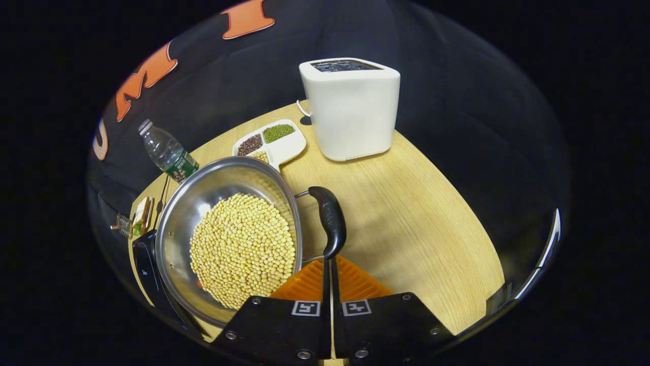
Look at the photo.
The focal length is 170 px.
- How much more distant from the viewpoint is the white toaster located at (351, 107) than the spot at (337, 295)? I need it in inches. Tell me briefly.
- Just about 3.7 inches.
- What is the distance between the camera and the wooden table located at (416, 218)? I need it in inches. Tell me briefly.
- 7.2 inches.
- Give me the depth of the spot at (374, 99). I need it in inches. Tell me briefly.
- 6.3 inches from the camera.
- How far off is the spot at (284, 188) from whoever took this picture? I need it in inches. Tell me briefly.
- Approximately 6.9 inches.
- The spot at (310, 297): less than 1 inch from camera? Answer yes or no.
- no
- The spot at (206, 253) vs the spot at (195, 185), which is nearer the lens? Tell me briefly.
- That's the spot at (206, 253).
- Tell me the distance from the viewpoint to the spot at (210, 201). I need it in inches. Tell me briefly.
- About 9.4 inches from the camera.
